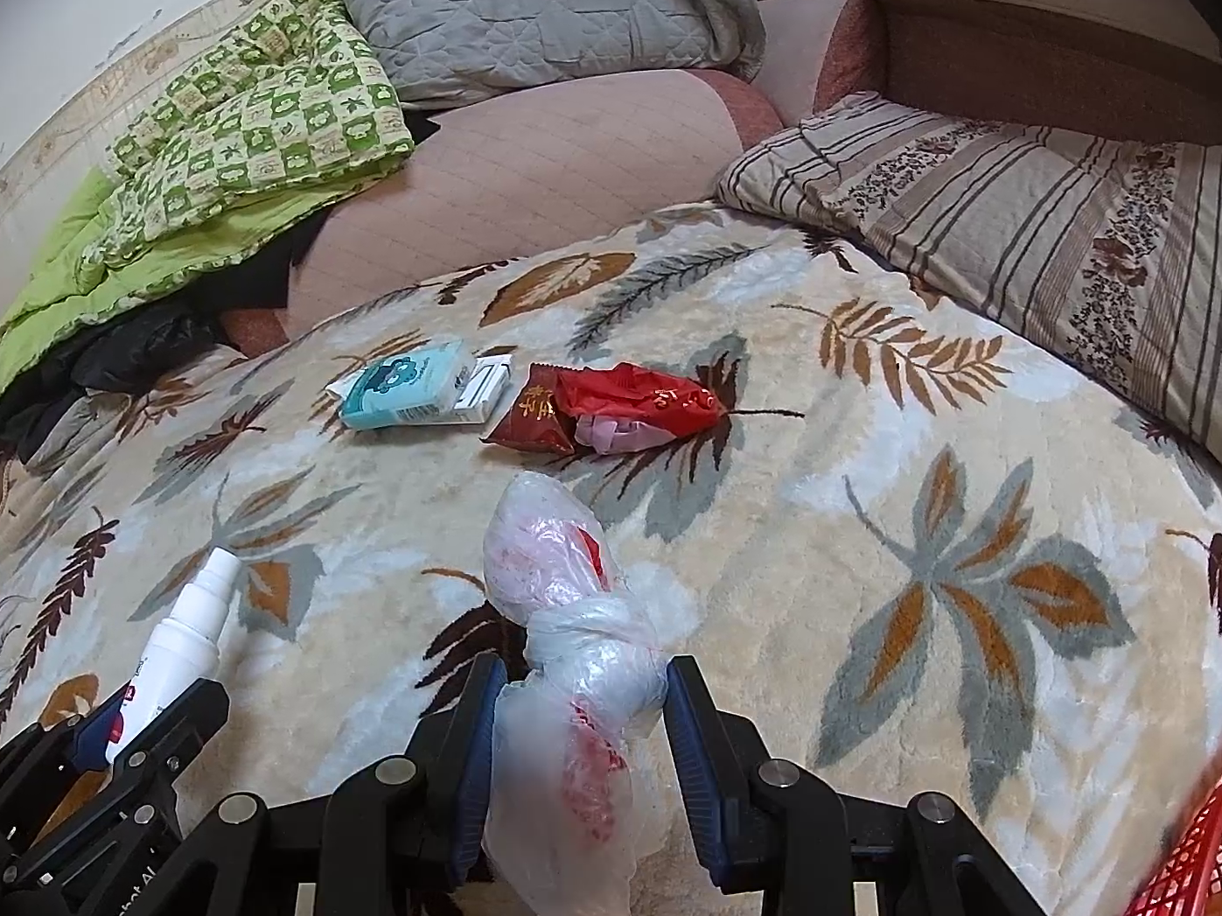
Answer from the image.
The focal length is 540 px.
- further back: the teal packet seen at [417, 385] or the green checked blanket seen at [286, 121]: the green checked blanket
- viewer distance to the red wrapper seen at [666, 401]: 259mm
- the green checked blanket seen at [286, 121] → the teal packet seen at [417, 385] length: 476mm
- the red wrapper seen at [666, 401] longest dimension: 88mm
